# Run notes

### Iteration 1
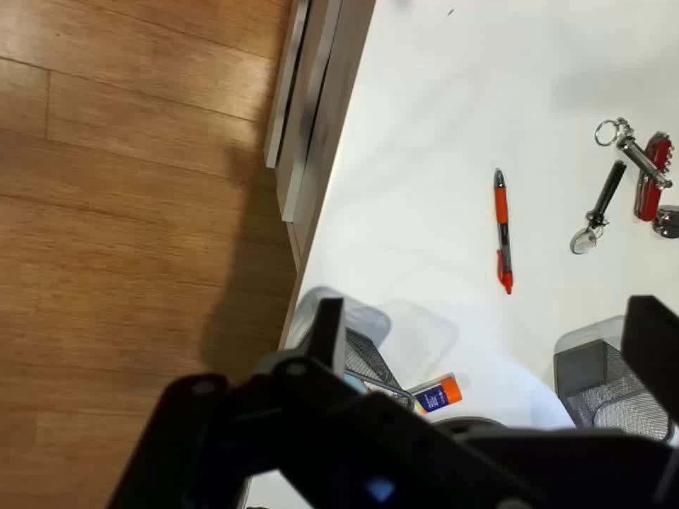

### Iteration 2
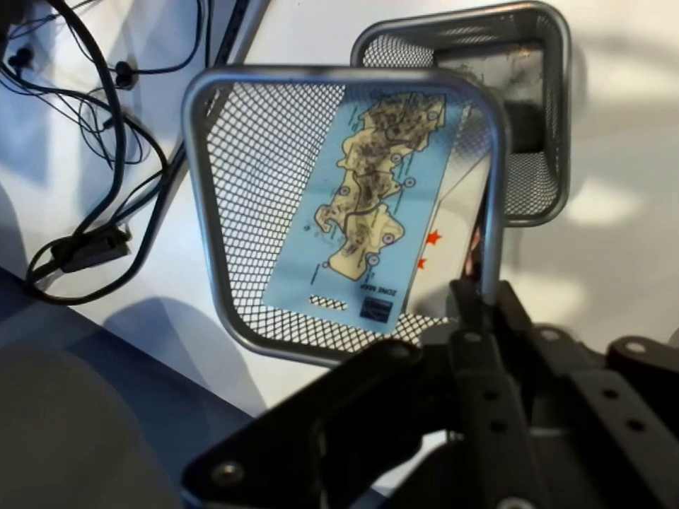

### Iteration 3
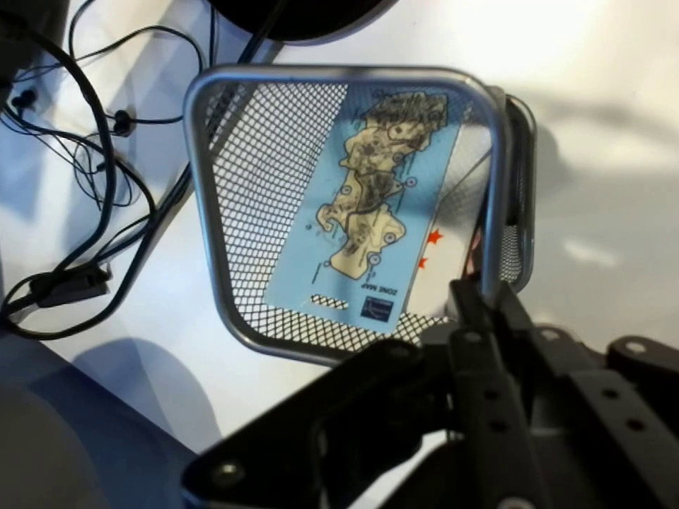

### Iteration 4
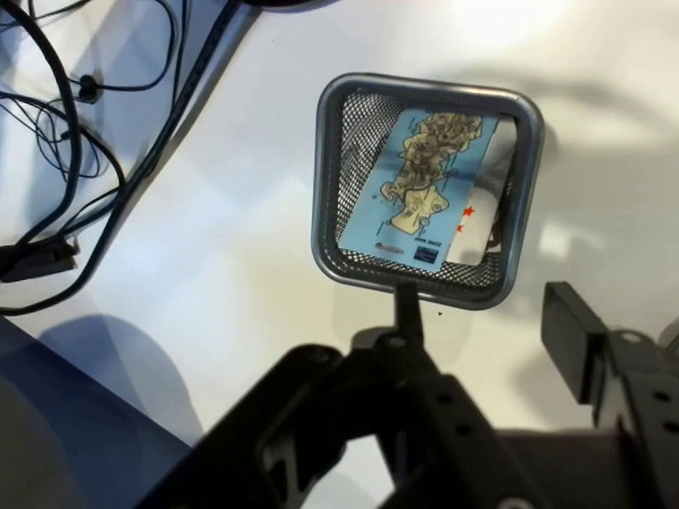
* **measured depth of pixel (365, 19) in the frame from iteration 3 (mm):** 343
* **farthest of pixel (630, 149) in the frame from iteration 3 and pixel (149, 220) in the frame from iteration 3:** pixel (149, 220) in the frame from iteration 3
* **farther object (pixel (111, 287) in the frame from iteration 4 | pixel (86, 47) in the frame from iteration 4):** pixel (111, 287) in the frame from iteration 4
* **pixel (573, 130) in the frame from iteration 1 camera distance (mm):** 488
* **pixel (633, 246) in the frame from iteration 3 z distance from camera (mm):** 315
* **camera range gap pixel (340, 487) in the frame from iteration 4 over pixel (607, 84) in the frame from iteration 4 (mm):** 185
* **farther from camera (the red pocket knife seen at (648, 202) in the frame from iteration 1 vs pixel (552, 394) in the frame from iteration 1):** pixel (552, 394) in the frame from iteration 1
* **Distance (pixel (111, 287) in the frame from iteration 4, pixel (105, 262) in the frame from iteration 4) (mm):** 24
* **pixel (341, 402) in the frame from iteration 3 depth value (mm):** 102
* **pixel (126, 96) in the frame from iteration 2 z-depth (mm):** 431
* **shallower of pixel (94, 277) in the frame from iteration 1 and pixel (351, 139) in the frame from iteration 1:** pixel (351, 139) in the frame from iteration 1
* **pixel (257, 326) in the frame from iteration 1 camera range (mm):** 1401
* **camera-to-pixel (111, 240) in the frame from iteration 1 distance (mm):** 1248
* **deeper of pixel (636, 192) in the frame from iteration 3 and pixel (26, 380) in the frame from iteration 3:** pixel (26, 380) in the frame from iteration 3
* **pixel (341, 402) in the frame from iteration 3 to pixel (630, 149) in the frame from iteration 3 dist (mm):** 282
